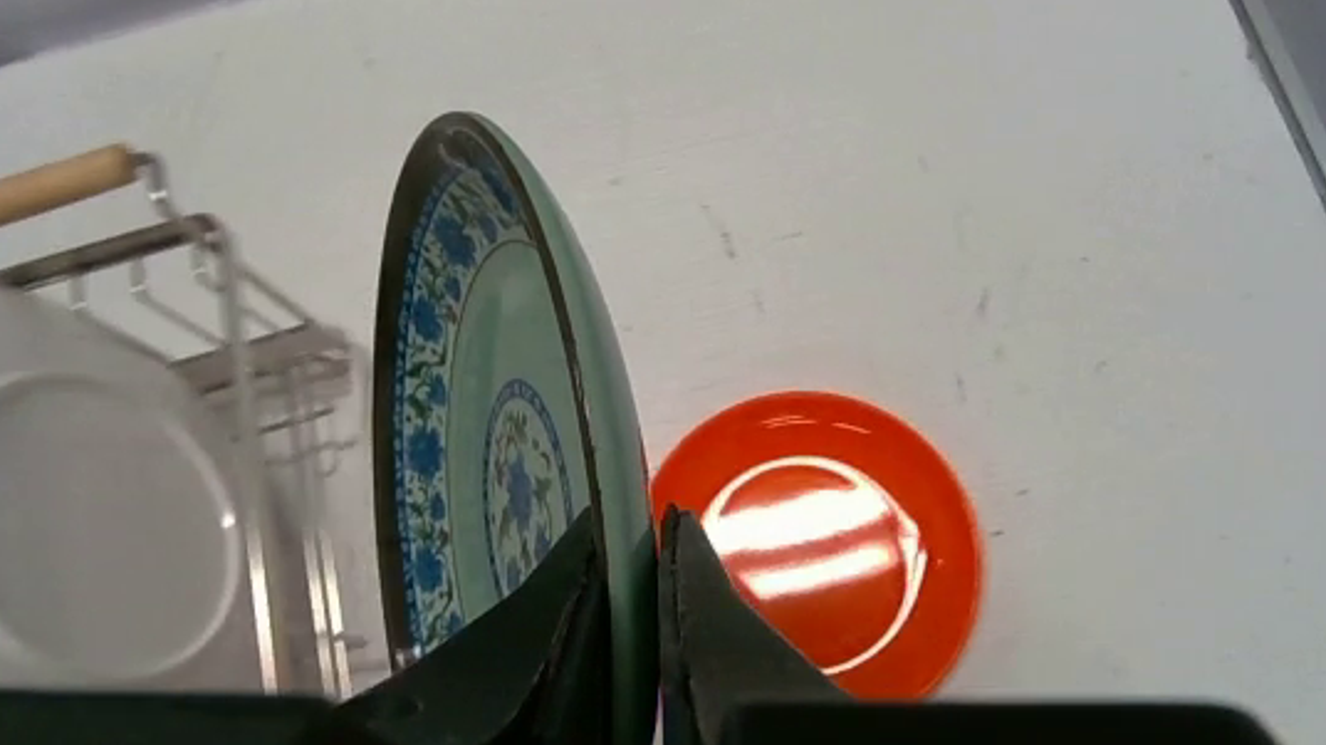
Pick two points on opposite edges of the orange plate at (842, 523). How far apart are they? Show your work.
Real size ≈ 14.3 cm
Opposite edges: (728, 412), (964, 648)
Size in pixels = √((964 - 728)² + (648 - 412)²) = 334 px
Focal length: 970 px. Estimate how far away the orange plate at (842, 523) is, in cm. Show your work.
Distance = focal length × real size / size in pixels = 970 × 14.3 / 334 = 41.5 cm
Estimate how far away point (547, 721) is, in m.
0.07
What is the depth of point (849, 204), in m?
0.48
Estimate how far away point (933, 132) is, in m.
0.49
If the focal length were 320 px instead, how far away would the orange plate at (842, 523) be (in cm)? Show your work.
Distance = focal length × real size / size in pixels = 320 × 14.3 / 334 = 13.7 cm
